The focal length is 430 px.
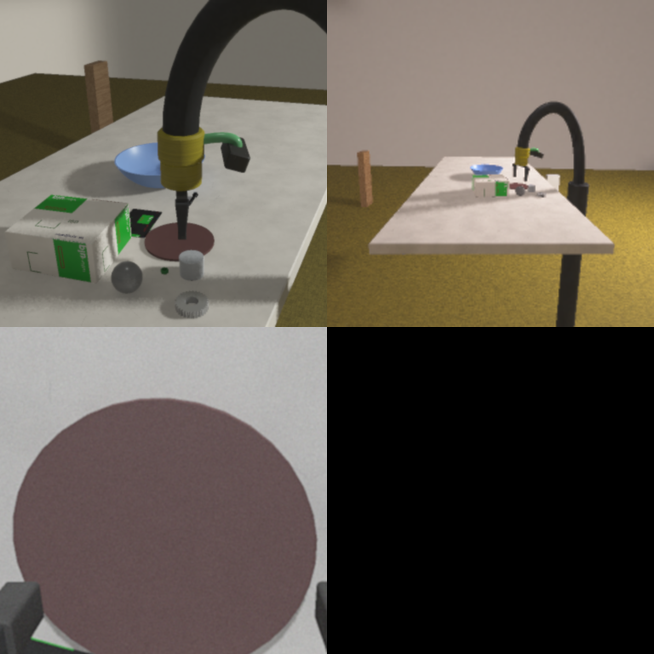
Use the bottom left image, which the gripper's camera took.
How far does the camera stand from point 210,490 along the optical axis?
139 millimetres

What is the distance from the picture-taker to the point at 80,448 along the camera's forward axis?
5.49 inches

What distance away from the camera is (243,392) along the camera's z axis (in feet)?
0.424

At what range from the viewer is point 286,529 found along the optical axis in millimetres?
140

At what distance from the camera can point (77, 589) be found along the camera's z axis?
6.28 inches

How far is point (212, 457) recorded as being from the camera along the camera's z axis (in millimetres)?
134

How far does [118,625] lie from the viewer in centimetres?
16.3

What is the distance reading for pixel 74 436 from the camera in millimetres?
138
